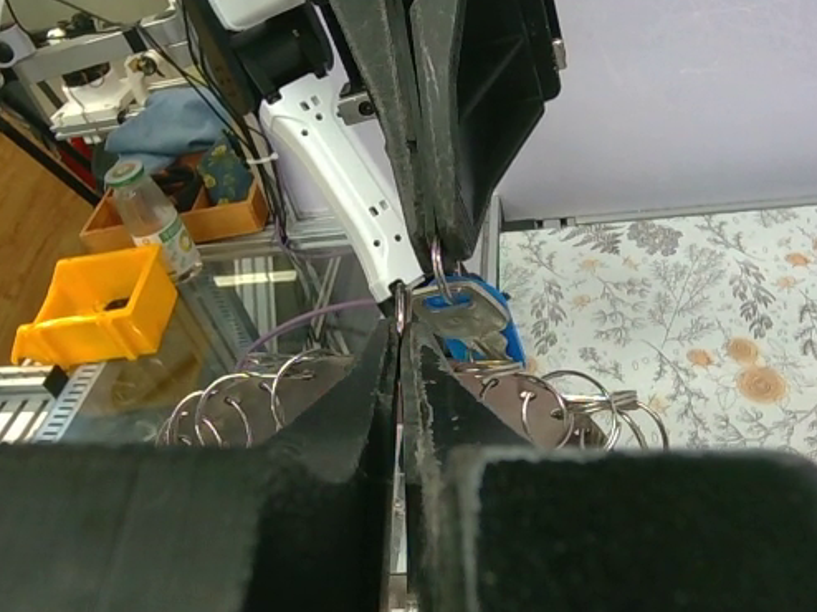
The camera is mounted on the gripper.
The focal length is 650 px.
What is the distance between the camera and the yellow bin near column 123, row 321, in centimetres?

71.3

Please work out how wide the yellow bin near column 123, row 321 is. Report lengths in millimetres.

169

